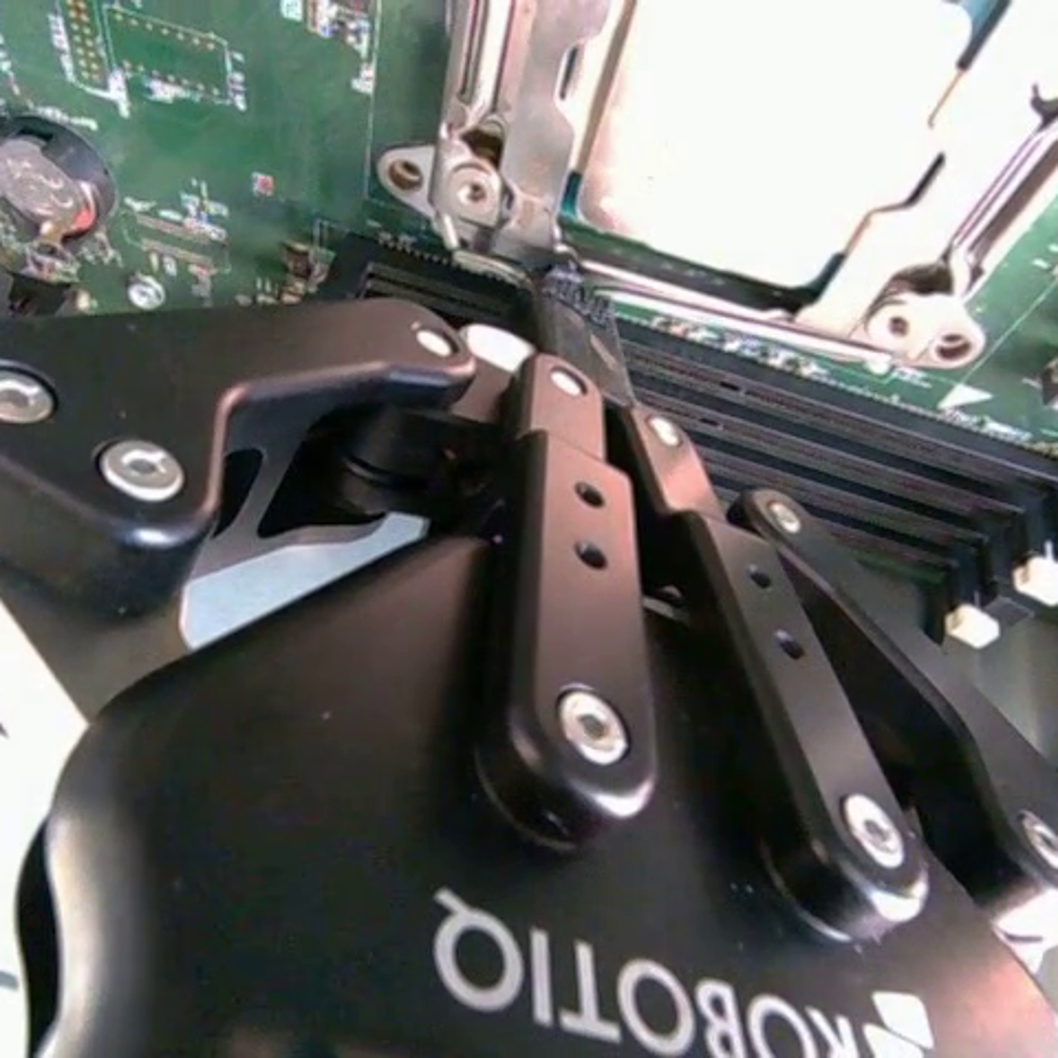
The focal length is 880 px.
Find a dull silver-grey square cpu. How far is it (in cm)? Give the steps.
Position in the image: (765, 133)
Edge pixels: (614, 80), (932, 162)
Apparent span = sqrt((932 - 614)^2 + (162 - 80)^2) = 328 px
Actual span ≈ 4.0 cm
Distance = focal length * actual span / apparent span = 880 * 4.0 / 328 = 10.7 cm
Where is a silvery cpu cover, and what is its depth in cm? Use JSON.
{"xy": [501, 133], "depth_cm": 11.4}
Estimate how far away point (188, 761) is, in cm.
6.4
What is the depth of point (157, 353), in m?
0.093
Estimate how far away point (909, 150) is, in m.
0.105
